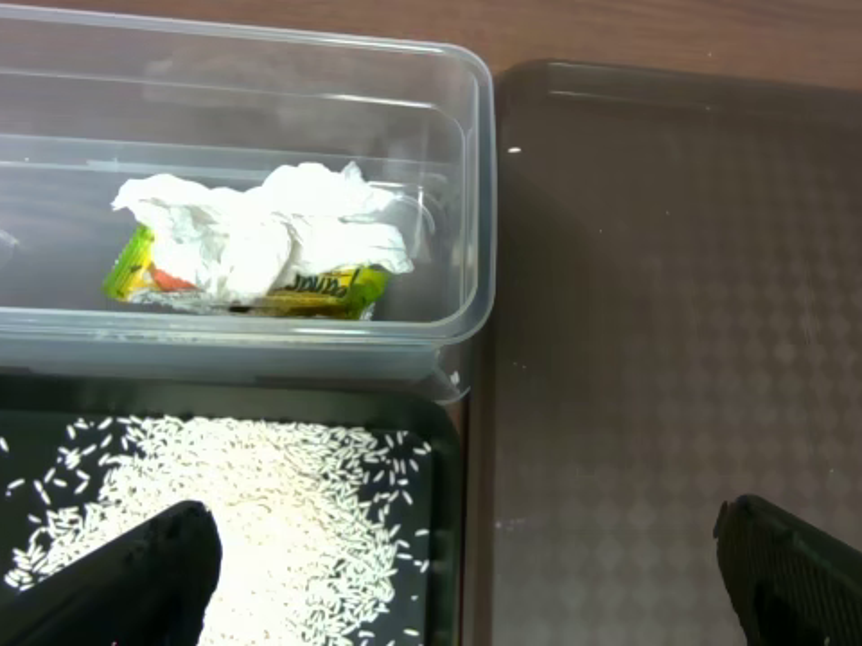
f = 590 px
gripper lateral delta to the black tray seen at (x=15, y=406) - 21.0 cm to the left.
forward reach from the fingertips to the black tray seen at (x=15, y=406) - 15.4 cm.
